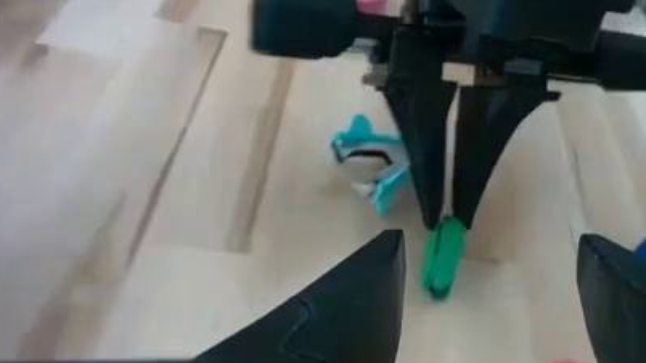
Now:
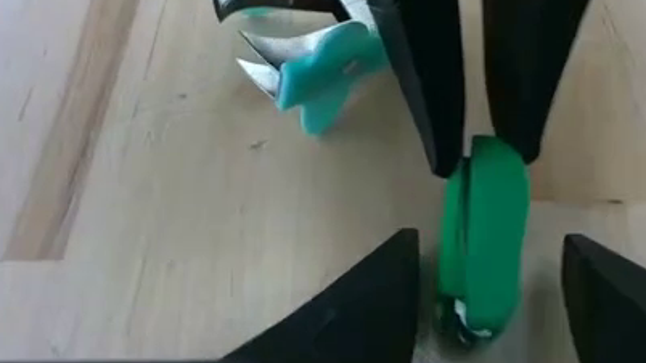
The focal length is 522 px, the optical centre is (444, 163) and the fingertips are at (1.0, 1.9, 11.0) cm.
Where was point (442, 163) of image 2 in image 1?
[430, 224]
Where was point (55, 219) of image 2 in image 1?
[245, 235]
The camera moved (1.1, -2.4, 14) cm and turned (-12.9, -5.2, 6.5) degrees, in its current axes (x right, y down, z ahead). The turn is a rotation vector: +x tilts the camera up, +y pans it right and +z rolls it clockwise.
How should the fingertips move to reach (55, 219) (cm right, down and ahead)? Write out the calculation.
Same point in image 1: (245, 235)
Lens distortion: small
Without the rotation = (245, 235) rotated by (12.9, 5.2, -6.5) degrees = (302, 135)
Parallax in x = 302 - 55 = 247 px
Pixels from centre = 302 - 444 = -142 px
Depth = (focal length × move right - pixels from centre × move ahead) / parallax = (522 × 1.1 - (-142) × 14) / 247 = (574.2 - (-1988)) / 247 = 2562.2 / 247 = 10.4 cm
Right of the camera ≈ -7.9 cm
Down from the camera ≈ 1.1 cm
Offset = (right, down, depth) - fingertips = (-7.9, 1.1, 10.4) - (1.0, 1.9, 11.0) = (-8.9, -0.8, -0.6) cm
Between the fingers? no
